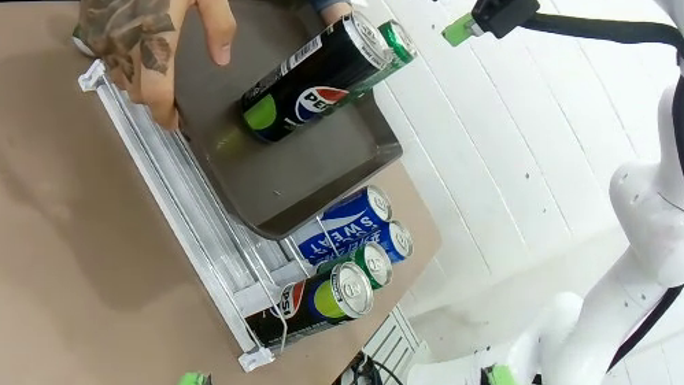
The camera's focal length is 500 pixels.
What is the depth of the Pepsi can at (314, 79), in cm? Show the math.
Actual span ≈ 6.2 cm
Edge pixels: (295, 54), (335, 106)
Apparent span = sqrt((335 - 295)^2 + (106 - 54)^2) = 66 px
Depth = focal length * actual span / apparent span = 500 * 6.2 / 66 = 47.0 cm
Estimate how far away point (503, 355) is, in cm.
84.0
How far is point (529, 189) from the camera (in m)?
1.801
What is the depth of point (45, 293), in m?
0.397
